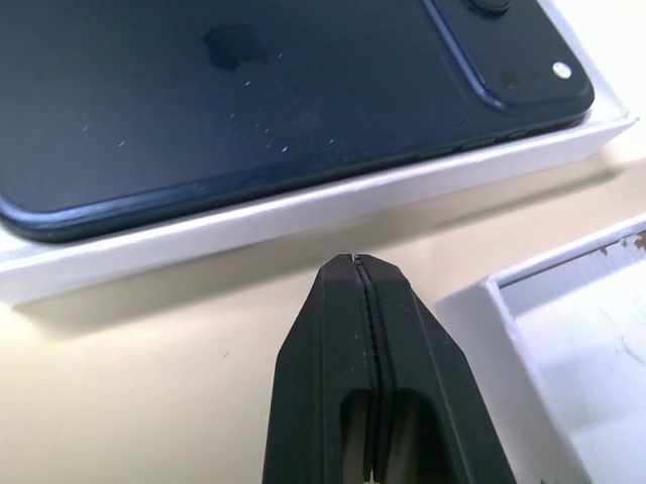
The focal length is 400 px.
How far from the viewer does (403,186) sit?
0.384 feet

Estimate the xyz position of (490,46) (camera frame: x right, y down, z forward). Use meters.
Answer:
(0.057, -0.065, 0.131)

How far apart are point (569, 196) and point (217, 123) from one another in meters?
0.132

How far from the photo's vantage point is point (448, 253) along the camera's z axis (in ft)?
0.433

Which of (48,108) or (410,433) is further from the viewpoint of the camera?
(48,108)

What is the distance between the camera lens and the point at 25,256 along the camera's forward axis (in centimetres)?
8.7

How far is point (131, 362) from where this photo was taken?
10.6cm

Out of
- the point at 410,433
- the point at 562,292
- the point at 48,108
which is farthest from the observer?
the point at 562,292

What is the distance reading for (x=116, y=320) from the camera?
108 millimetres

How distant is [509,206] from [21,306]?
0.512 ft

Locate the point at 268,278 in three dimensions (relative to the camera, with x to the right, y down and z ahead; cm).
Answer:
(-1.4, 1.1, 11.7)

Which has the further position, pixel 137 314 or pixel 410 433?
pixel 137 314

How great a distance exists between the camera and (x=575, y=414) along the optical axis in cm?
11.7

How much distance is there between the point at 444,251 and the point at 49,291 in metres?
0.115

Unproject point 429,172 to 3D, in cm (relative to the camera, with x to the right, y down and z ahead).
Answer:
(3.2, -2.0, 11.5)

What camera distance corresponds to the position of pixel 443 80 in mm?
122

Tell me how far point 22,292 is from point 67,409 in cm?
3.1

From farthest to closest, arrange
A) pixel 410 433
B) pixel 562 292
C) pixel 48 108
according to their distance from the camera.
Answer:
pixel 562 292 > pixel 48 108 > pixel 410 433

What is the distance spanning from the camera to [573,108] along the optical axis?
130mm

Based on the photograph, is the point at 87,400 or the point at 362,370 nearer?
the point at 362,370

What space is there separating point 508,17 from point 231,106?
0.106 m

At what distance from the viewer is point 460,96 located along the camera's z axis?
0.121m

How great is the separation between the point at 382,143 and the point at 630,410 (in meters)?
0.111
